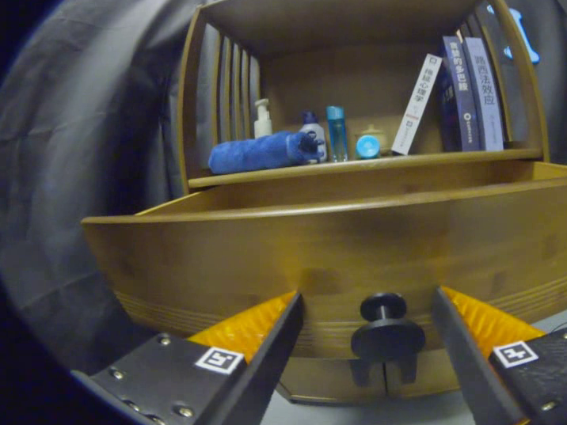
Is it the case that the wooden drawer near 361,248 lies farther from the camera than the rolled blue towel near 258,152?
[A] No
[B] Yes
[A]

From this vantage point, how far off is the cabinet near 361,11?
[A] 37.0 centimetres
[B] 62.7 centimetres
[A]

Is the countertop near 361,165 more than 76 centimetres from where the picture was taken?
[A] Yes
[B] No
[B]

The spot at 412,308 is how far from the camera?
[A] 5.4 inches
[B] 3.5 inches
[A]

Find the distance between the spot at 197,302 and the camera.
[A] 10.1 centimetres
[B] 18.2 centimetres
[B]

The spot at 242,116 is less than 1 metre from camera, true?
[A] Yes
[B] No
[A]

